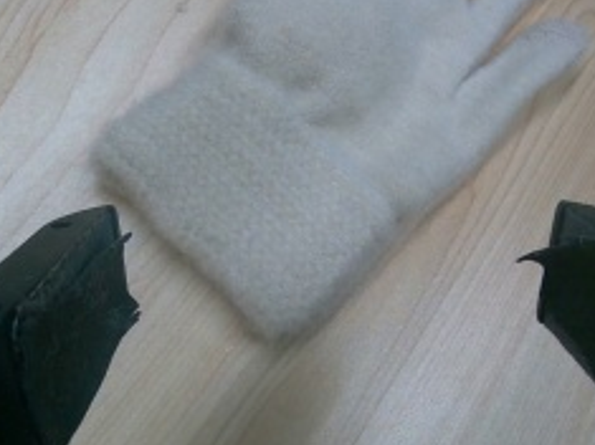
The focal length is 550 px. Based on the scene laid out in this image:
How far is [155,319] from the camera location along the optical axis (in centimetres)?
14.7

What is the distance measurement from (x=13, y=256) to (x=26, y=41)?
4.51 inches

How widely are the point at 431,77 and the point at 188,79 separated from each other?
0.286 ft

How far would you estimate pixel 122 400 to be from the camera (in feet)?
0.453

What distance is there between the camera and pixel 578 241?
3.61 inches

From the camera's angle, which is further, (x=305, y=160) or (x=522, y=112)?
(x=522, y=112)

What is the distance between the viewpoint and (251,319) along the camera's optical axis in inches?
5.80

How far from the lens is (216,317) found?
0.151 m

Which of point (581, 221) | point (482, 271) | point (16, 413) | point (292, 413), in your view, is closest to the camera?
point (16, 413)

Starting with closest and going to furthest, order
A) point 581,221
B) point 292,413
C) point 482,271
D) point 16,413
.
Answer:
point 16,413
point 581,221
point 292,413
point 482,271

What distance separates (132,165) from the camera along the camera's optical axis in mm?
150

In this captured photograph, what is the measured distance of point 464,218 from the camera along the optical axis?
0.178 meters

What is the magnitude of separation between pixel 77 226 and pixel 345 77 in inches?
4.10

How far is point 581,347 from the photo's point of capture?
91mm

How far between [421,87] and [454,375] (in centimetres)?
9.8

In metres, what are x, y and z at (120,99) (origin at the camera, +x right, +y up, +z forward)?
(-0.054, 0.038, 0.170)

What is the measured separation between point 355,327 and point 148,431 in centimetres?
6.3

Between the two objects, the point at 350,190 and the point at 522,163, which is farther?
the point at 522,163

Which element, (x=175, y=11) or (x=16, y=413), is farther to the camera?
(x=175, y=11)

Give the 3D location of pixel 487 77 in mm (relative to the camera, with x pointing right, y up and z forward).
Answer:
(68, 52, 200)

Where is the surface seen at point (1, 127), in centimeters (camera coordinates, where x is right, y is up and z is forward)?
(-8.6, 2.7, 16.0)

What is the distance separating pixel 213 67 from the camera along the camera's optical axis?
0.525 feet
